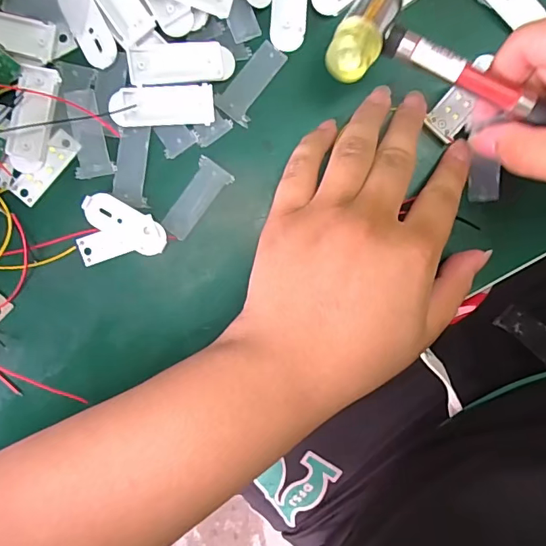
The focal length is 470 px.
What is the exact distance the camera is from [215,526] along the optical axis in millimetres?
1026

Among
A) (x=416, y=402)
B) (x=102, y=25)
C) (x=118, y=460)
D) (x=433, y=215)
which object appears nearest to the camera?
(x=118, y=460)

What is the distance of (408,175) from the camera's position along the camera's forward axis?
0.25m

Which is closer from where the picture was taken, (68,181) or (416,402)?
(68,181)

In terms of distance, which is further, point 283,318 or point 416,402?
point 416,402

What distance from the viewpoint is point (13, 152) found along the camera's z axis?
10.45 inches

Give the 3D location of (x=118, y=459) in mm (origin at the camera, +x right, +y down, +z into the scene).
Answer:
(-68, 83, 209)

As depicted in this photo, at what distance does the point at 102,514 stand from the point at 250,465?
6.7cm

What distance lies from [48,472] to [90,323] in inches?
3.41

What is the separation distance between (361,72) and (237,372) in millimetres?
158

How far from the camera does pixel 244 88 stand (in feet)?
0.90

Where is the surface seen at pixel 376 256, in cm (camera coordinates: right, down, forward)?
(4.9, -0.8, 22.2)

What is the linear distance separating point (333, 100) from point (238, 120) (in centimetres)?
5.7

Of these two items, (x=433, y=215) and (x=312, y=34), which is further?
(x=312, y=34)

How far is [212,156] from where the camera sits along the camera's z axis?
27.4 centimetres

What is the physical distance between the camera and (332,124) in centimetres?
27.2

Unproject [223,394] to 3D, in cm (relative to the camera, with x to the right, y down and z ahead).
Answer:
(-2.3, 5.5, 21.4)

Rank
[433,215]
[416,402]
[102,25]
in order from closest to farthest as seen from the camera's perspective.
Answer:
[433,215] → [102,25] → [416,402]

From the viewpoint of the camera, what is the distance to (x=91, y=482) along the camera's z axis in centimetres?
20.7

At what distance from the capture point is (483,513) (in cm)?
25.0

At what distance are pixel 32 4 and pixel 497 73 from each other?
255 millimetres

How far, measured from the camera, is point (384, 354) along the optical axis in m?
0.23

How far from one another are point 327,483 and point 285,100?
330mm
